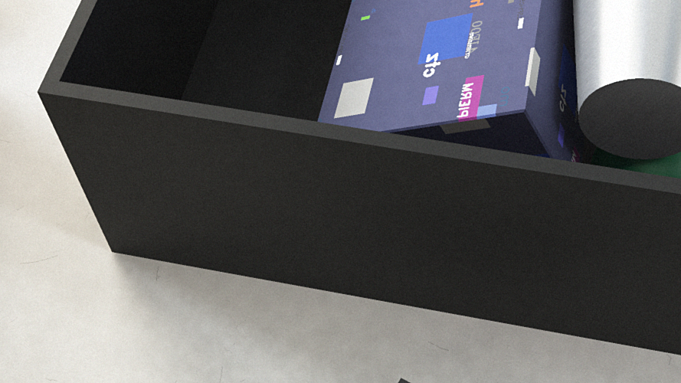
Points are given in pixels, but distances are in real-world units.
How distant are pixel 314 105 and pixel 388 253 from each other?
0.401 feet

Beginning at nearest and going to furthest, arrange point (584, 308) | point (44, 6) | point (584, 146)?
point (584, 308), point (584, 146), point (44, 6)

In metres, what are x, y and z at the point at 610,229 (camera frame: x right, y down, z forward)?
(0.097, 0.014, 0.355)

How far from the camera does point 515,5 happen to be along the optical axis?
1.332 ft

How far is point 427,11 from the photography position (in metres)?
0.431

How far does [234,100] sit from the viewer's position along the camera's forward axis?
0.504 m

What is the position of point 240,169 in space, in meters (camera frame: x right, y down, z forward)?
(-0.038, -0.008, 0.376)

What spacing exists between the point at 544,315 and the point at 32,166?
0.843ft

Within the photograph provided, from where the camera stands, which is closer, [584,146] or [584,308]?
[584,308]

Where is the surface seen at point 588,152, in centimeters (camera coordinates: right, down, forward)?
(12.0, -1.9, 48.0)

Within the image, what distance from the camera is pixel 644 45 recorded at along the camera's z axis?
368 mm

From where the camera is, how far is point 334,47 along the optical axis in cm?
52.1

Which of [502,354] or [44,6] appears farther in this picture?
[44,6]

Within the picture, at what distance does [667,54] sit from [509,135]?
6.5 cm

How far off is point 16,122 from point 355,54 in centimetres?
18.5

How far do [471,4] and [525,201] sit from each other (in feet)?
0.354

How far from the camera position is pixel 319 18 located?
53.2 cm

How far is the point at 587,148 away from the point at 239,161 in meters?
0.193

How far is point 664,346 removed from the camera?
1.384 feet

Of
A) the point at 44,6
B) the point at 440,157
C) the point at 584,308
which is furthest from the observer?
the point at 44,6

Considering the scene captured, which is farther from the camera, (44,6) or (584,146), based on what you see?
(44,6)

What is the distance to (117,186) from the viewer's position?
0.408 meters

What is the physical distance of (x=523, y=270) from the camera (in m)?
0.394
